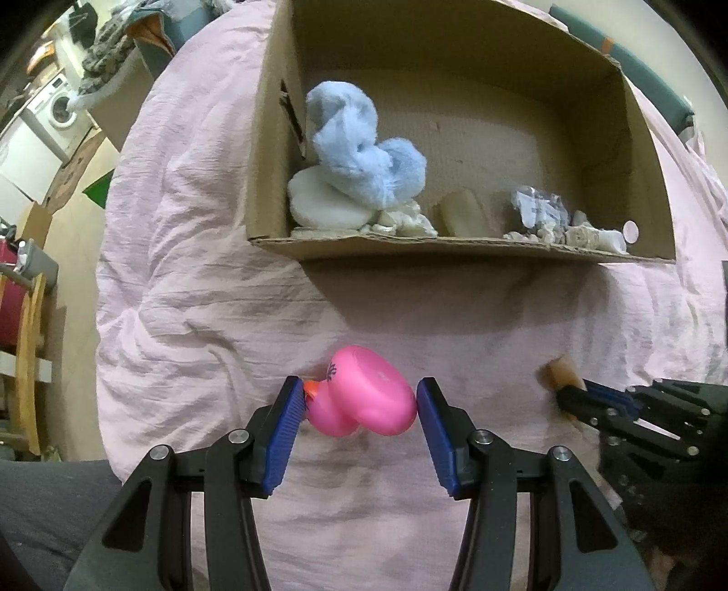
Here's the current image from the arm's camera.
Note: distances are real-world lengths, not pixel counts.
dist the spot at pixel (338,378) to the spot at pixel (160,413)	15 centimetres
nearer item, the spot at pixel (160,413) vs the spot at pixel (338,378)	the spot at pixel (338,378)
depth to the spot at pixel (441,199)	19 centimetres
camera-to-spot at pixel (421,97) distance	18 centimetres
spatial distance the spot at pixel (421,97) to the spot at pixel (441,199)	10 centimetres
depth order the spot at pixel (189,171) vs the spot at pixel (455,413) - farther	the spot at pixel (189,171)
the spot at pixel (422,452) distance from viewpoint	15 centimetres
